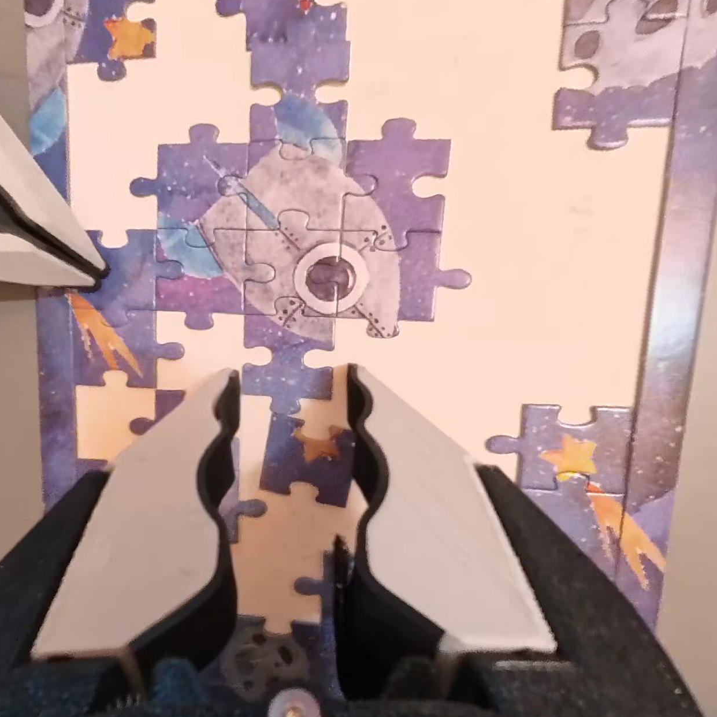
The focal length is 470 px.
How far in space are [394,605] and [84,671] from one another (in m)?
0.043

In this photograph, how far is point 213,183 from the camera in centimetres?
15.8

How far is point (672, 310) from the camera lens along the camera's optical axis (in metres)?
0.155

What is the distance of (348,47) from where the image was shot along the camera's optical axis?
15.8cm

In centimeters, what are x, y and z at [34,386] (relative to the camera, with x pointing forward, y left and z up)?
(15.8, 12.1, -1.1)

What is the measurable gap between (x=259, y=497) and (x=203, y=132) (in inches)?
4.87

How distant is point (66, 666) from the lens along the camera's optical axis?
51 millimetres

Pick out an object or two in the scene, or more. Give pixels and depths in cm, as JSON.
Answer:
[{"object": "orange star", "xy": [311, 455], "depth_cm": 15.6}, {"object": "tray", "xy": [671, 284], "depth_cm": 15.5}]

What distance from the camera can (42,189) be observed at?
0.135 m

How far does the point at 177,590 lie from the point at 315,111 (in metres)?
0.146

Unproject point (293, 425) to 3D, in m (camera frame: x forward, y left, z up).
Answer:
(0.156, 0.024, -0.024)

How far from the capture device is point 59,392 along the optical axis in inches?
6.21

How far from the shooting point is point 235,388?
12.0 cm

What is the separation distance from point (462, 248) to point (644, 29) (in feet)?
0.242

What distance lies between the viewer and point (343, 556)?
0.154 meters
